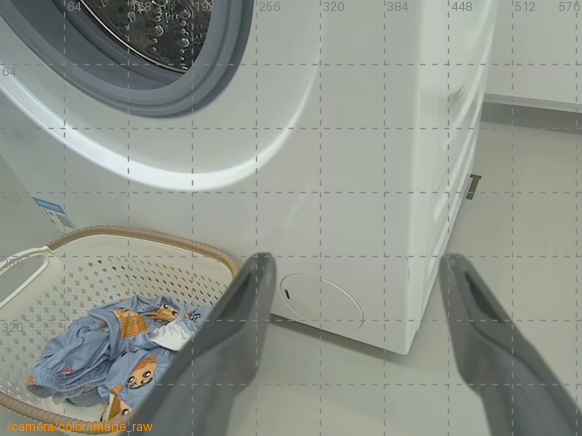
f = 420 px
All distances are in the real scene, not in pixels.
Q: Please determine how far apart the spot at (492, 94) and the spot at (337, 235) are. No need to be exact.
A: 65 centimetres
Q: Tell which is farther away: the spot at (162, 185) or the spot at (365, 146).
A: the spot at (162, 185)
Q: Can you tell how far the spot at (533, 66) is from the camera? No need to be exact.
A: 80 centimetres
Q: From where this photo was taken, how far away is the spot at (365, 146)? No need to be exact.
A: 33 centimetres
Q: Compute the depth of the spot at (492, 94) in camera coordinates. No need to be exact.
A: 86 centimetres
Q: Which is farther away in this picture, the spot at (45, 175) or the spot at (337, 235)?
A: the spot at (45, 175)
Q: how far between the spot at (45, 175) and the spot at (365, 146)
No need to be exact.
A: 46 centimetres
